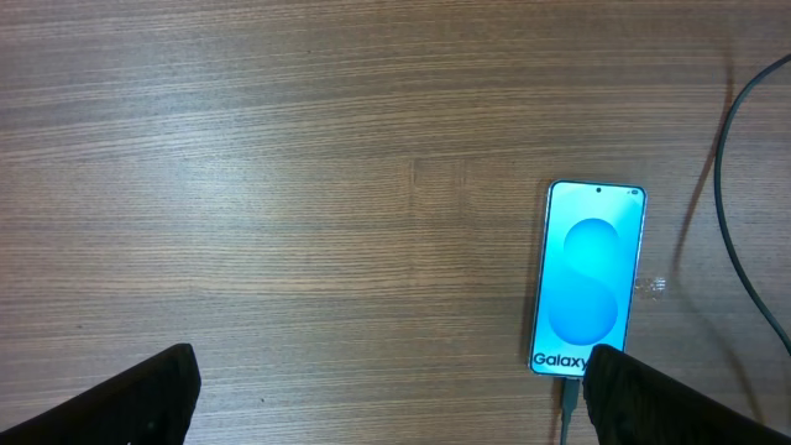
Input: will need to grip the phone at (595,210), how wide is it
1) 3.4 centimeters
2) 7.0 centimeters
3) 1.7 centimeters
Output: 2) 7.0 centimeters
